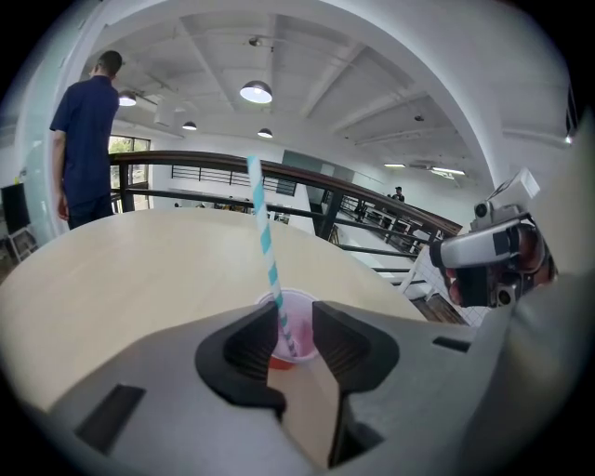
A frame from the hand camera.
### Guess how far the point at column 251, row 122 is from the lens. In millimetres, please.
4678 mm.

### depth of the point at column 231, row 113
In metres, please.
4.297 m.

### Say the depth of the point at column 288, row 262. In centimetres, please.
32.8 cm.

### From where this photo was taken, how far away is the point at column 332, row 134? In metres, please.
5.421 m.

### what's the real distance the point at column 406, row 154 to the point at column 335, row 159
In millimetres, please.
3228 mm.

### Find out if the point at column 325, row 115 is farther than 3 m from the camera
Yep.

